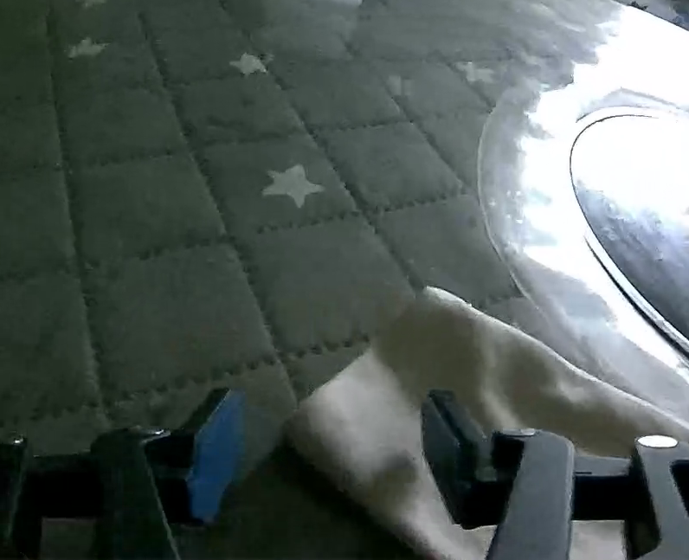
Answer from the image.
the surface at (482,143)/the surface at (410,65) closer to camera:
the surface at (482,143)
the surface at (137,490) depth estimate:
8.8cm
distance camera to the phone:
no phone visible
measured distance the surface at (256,117) to the round dark inset plate seen at (685,262):
21.5cm
